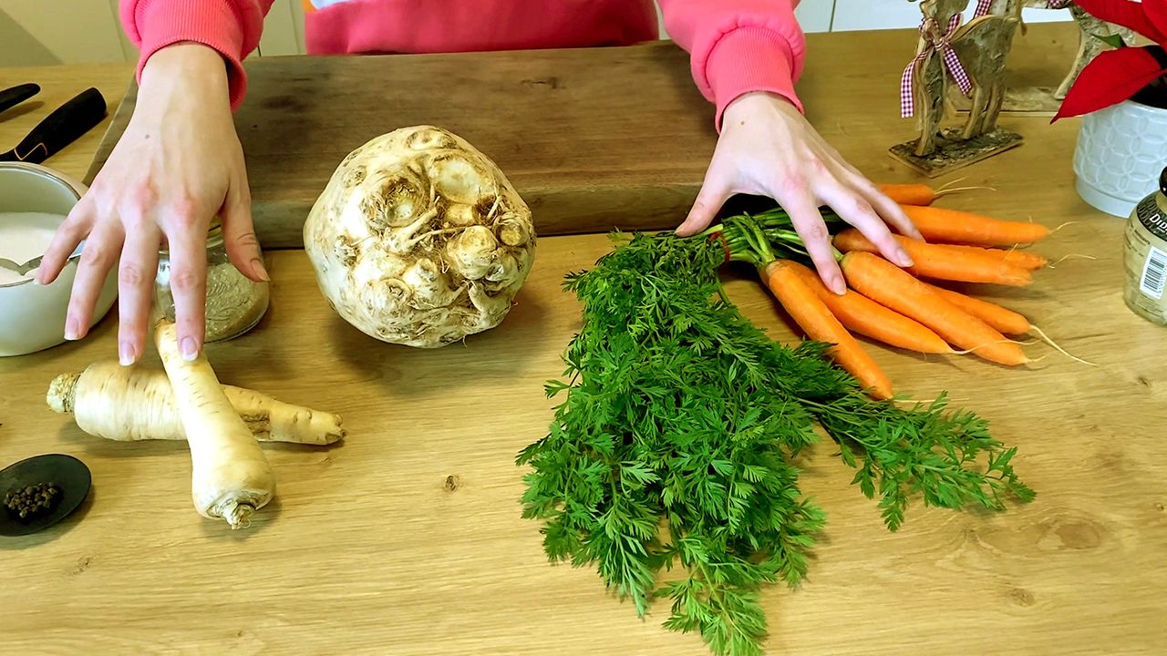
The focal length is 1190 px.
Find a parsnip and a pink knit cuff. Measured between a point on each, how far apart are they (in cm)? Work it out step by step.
Parsnip: at (157, 411), depth ≈ 68.7 cm
Pink knit cuff: at (750, 66), depth ≈ 83.3 cm
Difference across the image ≈ 43.1 cm
Depth difference = 83.3 - 68.7 = 14.6 cm
Straight-line distance = sqrt(difference across the image^2 + depth difference^2) = sqrt(43.1^2 + 14.6^2) = 45.5 cm
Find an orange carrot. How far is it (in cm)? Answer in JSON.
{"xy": [942, 261], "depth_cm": 77.7}
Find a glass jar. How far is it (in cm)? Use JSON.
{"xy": [221, 292], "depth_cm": 74.9}
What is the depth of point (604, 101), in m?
0.91
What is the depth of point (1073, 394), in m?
0.72
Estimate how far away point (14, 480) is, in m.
0.67
